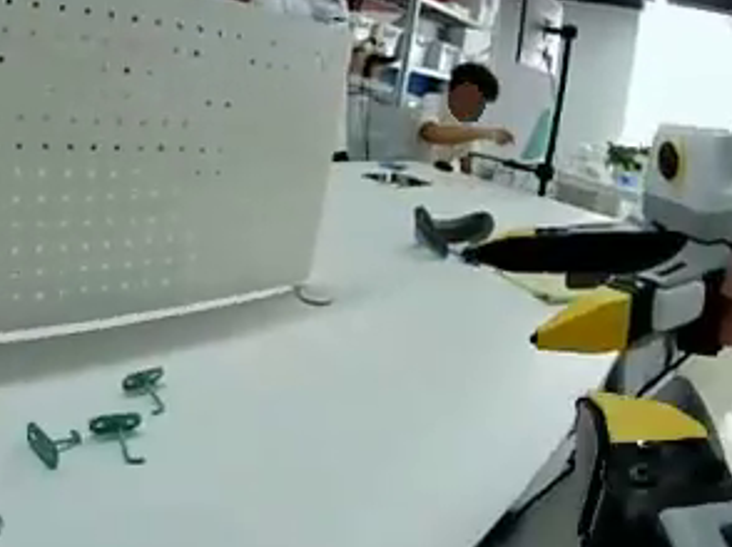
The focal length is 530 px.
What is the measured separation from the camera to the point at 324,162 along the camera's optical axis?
70.7 cm

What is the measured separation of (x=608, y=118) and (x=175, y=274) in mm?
5483

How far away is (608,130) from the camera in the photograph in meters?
5.025

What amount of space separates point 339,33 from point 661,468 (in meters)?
0.657

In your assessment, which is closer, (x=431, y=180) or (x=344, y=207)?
(x=344, y=207)

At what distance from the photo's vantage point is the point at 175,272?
1.909 ft

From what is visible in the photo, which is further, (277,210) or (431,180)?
(431,180)

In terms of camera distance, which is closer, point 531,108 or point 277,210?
point 277,210

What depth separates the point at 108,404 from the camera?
0.420 m

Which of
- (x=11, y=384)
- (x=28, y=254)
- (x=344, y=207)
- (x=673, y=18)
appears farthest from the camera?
(x=673, y=18)

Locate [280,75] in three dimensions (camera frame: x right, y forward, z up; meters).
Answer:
(-0.099, 0.586, 0.233)

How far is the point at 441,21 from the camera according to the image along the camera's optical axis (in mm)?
4380

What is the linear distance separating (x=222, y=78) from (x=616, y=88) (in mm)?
5533

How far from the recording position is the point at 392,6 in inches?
159.56

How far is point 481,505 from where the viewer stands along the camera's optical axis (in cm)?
41.4

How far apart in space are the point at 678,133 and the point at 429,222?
77.3cm

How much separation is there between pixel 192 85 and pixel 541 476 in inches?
21.36

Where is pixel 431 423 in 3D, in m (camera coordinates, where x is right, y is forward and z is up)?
(0.070, 0.518, -0.153)

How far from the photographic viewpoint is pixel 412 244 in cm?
108.9

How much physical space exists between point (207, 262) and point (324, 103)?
25.6cm

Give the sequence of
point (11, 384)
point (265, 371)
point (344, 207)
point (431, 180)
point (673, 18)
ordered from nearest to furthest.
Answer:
point (11, 384) → point (265, 371) → point (344, 207) → point (431, 180) → point (673, 18)

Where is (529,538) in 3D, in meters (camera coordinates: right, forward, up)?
(0.136, 0.372, -0.216)

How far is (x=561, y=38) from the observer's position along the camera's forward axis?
2.129m
